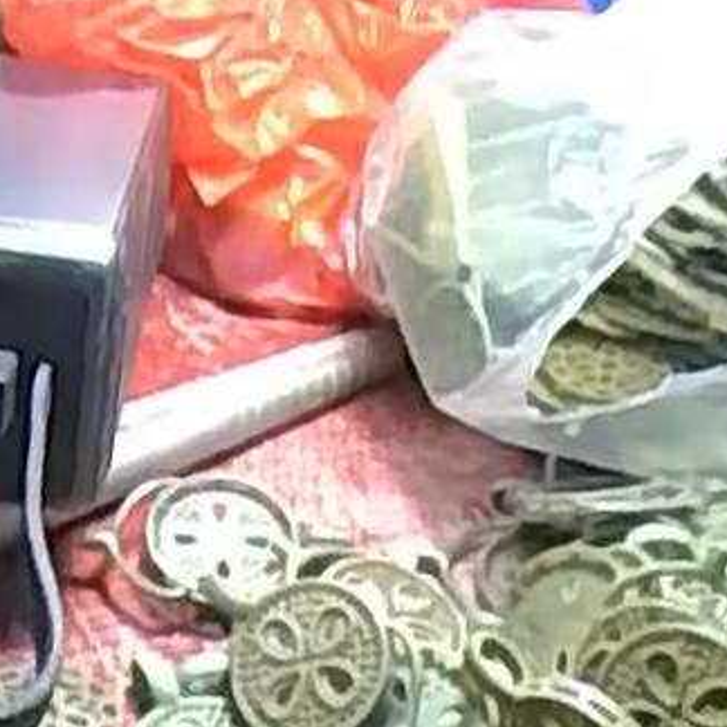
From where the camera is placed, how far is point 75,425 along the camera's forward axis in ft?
1.016

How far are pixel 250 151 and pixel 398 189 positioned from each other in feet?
0.166

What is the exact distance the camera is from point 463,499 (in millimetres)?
381

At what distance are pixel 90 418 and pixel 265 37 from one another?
0.133 metres

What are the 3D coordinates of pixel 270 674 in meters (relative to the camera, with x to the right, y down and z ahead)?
(-0.016, 0.054, 0.309)

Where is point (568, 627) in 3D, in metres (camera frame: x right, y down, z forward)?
(0.038, 0.049, 0.330)

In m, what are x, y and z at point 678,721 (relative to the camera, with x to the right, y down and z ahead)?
(0.052, 0.059, 0.298)

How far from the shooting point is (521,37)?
388mm

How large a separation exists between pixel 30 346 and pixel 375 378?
0.402ft

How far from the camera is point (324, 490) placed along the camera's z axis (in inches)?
14.75

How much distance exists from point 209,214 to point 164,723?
14.0 cm

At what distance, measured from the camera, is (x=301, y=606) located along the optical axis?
1.019 feet

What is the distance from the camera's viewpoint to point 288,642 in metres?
0.310

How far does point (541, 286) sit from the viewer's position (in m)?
0.339

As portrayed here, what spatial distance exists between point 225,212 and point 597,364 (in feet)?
0.317

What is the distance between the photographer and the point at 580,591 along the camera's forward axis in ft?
1.087

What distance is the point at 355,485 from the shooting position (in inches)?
14.94
